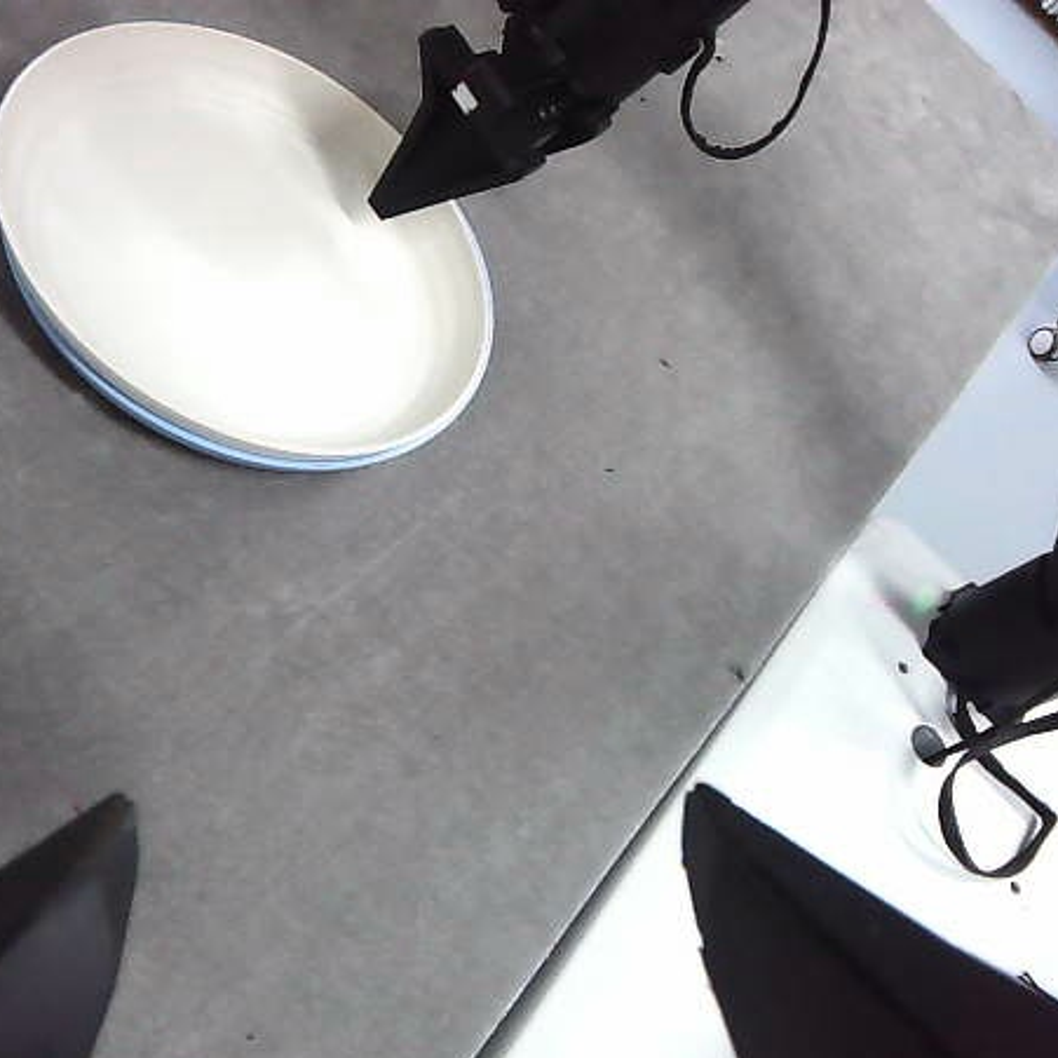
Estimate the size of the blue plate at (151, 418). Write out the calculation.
Real size ≈ 21.2 cm
Edges: (41, 55), (428, 442)
Size in pixels = √((428 - 41)² + (442 - 55)²) = 547 px
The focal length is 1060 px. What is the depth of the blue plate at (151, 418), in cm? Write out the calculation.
Depth = focal length · real size / size in pixels = 1060 · 21.2 / 547 = 41.1 cm
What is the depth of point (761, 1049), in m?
0.101
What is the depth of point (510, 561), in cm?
44.1
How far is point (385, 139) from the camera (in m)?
0.500
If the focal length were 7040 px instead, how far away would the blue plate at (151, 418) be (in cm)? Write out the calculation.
Depth = focal length · real size / size in pixels = 7040 · 21.2 / 547 = 272.8 cm
